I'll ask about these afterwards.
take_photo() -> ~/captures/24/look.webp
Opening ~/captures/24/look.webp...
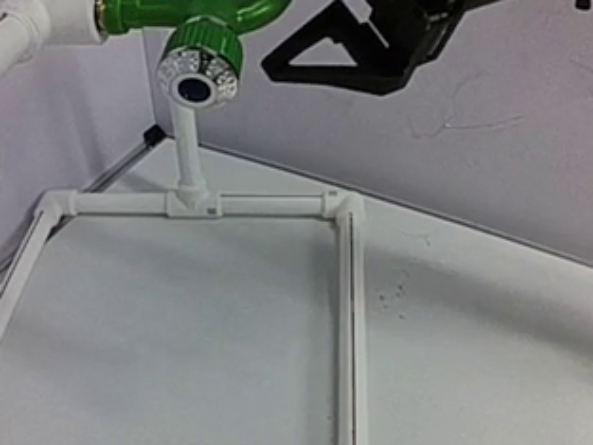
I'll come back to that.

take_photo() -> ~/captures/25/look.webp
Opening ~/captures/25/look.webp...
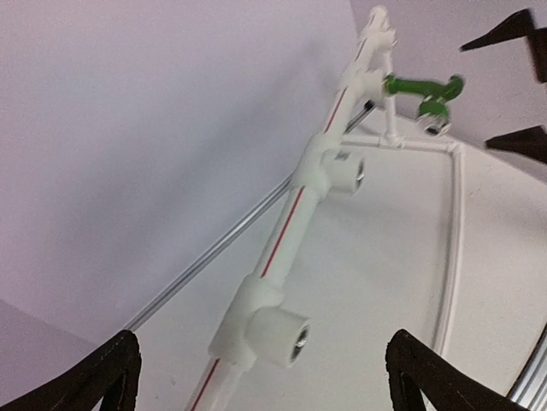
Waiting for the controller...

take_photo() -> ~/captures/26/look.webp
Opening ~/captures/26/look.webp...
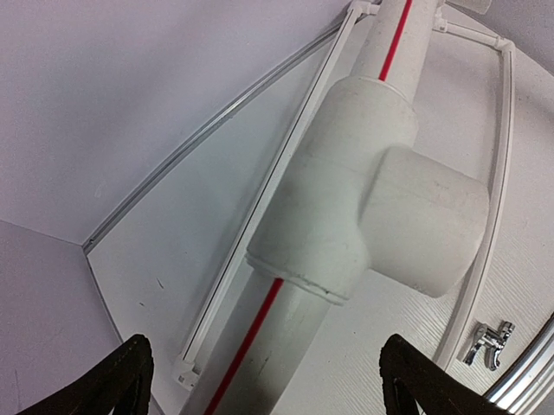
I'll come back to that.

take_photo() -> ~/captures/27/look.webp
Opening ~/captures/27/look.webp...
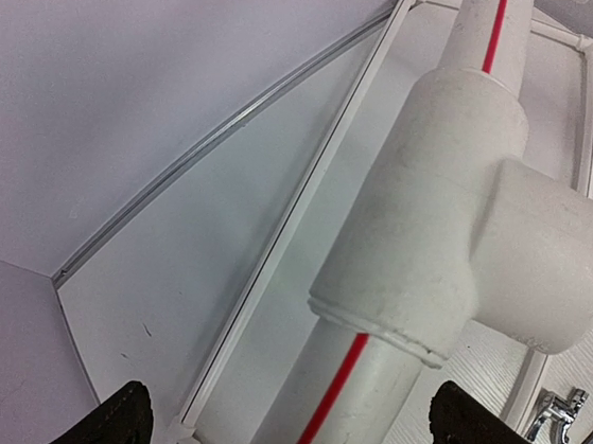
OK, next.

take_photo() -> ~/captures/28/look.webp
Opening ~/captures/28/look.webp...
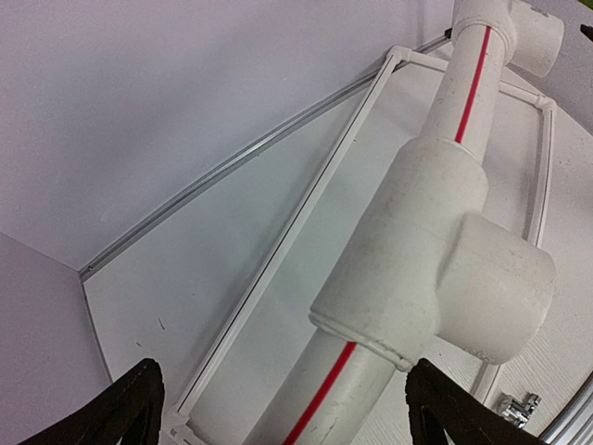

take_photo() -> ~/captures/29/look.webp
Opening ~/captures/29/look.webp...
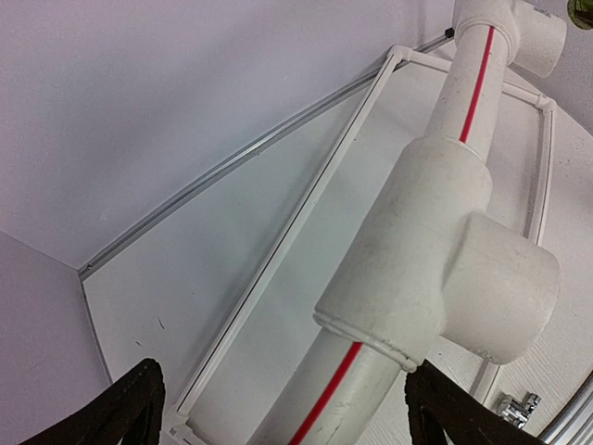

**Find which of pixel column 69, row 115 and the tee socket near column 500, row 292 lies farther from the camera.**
The more distant is pixel column 69, row 115.

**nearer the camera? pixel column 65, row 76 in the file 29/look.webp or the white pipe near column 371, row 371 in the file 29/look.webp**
The closer one is the white pipe near column 371, row 371 in the file 29/look.webp.

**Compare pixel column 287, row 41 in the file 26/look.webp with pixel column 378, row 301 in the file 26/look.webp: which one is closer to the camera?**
Pixel column 378, row 301 in the file 26/look.webp is nearer the lens.

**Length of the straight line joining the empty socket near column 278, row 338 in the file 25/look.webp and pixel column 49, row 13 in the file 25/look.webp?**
Roughly 54 cm in a straight line.

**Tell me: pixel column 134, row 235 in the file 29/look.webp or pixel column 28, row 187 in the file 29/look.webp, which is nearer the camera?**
Pixel column 28, row 187 in the file 29/look.webp, by the look of it.

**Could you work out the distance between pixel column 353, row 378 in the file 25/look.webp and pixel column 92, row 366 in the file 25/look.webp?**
It's about 52 cm.

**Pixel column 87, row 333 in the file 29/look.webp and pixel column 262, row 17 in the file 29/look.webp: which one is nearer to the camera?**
Pixel column 262, row 17 in the file 29/look.webp is closer to the camera.

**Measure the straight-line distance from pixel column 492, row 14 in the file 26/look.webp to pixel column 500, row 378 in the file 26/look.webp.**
The distance is about 78 cm.

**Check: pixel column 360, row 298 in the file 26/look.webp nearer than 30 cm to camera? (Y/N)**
N

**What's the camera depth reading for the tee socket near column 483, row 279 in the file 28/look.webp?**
Its depth is about 7 cm.

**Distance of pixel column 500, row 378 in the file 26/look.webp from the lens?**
Maybe 31 cm.

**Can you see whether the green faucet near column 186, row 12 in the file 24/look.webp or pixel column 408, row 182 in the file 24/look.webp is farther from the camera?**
That would be pixel column 408, row 182 in the file 24/look.webp.

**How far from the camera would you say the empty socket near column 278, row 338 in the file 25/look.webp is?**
The empty socket near column 278, row 338 in the file 25/look.webp sits about 17 cm away.

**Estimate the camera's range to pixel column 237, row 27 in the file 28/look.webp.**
44 cm, roughly.

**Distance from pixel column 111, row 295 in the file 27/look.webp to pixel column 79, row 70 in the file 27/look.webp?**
Looks like 36 cm.

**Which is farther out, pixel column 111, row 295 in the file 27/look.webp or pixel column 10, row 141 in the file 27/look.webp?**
Pixel column 111, row 295 in the file 27/look.webp is more distant.

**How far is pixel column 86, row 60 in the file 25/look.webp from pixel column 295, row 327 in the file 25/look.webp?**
That's roughly 50 cm.

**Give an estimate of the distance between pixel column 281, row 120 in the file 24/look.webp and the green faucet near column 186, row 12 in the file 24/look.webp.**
My estimate is 54 cm.

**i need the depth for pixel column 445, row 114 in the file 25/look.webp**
Looks like 26 cm.

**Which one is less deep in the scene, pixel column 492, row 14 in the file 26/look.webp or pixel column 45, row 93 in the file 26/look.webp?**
Should be pixel column 45, row 93 in the file 26/look.webp.

